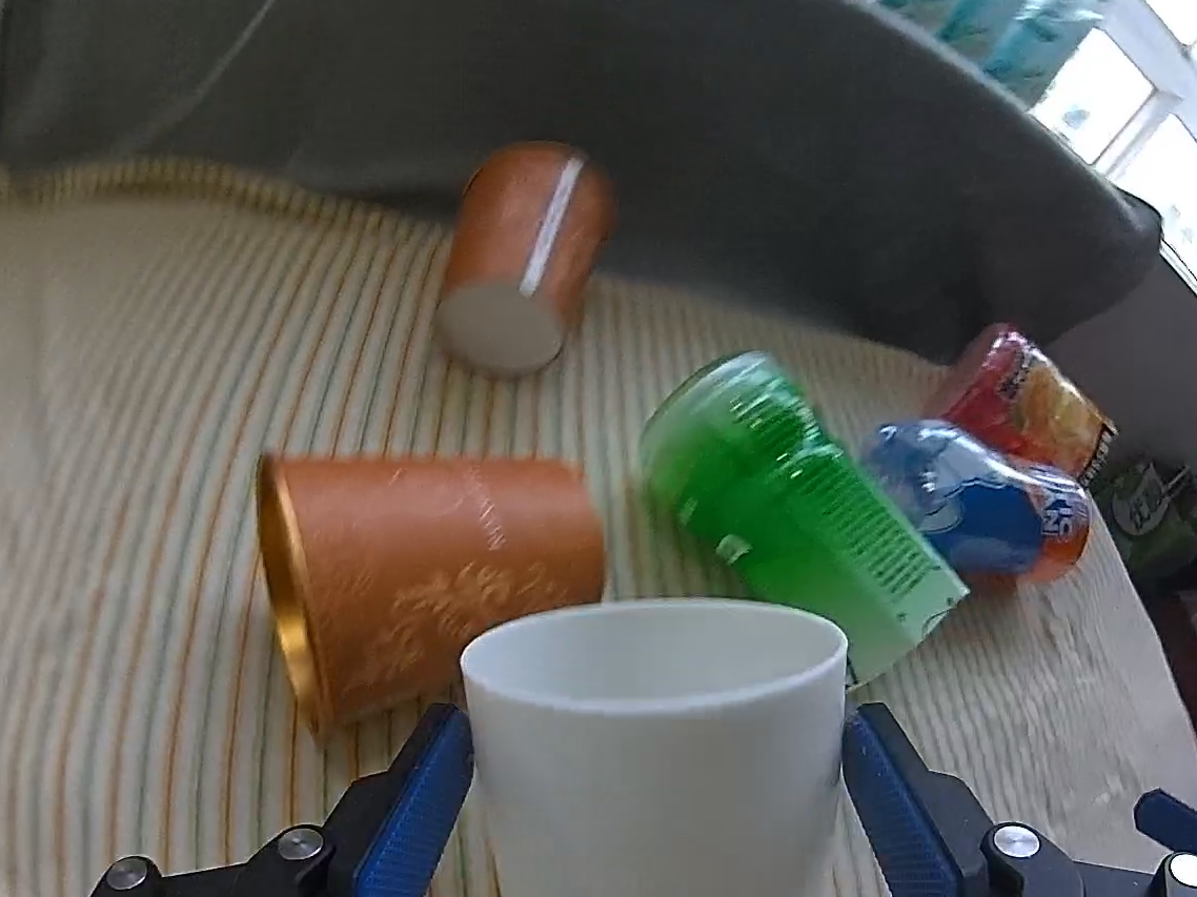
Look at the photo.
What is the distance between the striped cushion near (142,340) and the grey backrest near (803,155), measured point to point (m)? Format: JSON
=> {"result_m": 0.363}
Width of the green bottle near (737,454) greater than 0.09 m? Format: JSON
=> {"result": false}
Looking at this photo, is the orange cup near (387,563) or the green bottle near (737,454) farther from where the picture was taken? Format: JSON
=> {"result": "green bottle"}
